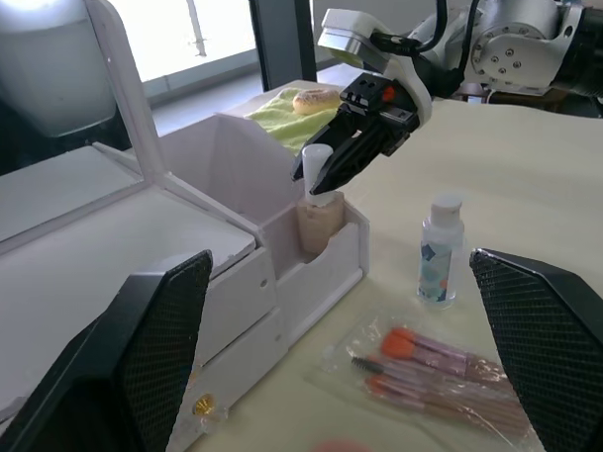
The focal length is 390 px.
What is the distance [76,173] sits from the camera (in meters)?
0.300

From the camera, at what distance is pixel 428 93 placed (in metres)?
0.297

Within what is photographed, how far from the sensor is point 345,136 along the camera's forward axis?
320 mm

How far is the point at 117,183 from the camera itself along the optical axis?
0.997 feet

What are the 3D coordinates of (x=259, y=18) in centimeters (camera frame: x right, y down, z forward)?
(-12.6, -62.8, 116.2)

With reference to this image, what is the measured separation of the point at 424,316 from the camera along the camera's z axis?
321 millimetres

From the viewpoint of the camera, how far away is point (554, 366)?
0.226 feet

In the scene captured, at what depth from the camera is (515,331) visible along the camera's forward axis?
81 millimetres

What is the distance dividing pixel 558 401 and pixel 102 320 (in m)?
0.081

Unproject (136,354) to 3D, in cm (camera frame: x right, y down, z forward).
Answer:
(-2.7, 2.1, 6.3)

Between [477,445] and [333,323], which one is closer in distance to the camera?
[477,445]

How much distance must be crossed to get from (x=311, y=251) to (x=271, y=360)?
0.323ft

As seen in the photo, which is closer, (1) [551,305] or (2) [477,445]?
(1) [551,305]

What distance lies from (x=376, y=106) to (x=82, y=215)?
0.232 metres

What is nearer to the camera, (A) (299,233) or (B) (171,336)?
(B) (171,336)

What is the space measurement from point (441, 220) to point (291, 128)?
415mm

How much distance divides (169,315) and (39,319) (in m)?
0.171

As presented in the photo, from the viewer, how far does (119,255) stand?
0.241m

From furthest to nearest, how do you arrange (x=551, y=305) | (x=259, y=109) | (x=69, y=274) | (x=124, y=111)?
(x=259, y=109) > (x=124, y=111) > (x=69, y=274) > (x=551, y=305)

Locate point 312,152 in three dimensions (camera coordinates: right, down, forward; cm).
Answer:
(0.9, -5.8, 30.7)

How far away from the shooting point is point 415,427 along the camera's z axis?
0.248m

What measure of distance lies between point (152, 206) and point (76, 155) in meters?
0.073

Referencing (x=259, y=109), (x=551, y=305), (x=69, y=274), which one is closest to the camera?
(x=551, y=305)
